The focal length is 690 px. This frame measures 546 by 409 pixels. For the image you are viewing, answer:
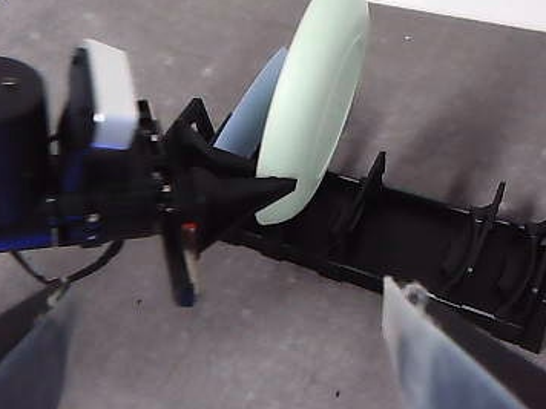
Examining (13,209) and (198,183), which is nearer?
(13,209)

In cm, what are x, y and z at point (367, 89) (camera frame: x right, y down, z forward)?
(11.3, -13.9, 83.0)

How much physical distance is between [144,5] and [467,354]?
985 millimetres

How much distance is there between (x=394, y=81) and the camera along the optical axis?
0.831 m

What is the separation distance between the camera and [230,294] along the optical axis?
67.7cm

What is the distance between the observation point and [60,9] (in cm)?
103.0

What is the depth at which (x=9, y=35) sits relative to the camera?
1001mm

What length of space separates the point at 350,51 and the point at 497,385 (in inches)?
16.92

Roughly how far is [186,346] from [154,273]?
9.3 centimetres

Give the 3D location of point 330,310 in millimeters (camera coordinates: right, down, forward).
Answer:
(53, 98, 654)

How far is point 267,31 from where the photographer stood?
928 millimetres

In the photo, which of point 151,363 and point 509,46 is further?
point 509,46

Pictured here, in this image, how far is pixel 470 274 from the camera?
62.4 centimetres

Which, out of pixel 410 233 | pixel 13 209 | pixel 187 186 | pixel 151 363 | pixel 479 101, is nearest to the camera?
pixel 13 209

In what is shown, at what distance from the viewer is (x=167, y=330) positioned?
2.174 ft

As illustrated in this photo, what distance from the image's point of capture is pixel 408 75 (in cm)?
83.4

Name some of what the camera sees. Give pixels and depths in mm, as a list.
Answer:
- blue plate (250, 114): 615 mm
- green plate (315, 98): 470 mm
- rack (431, 244): 674 mm

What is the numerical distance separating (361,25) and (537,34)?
0.434 meters
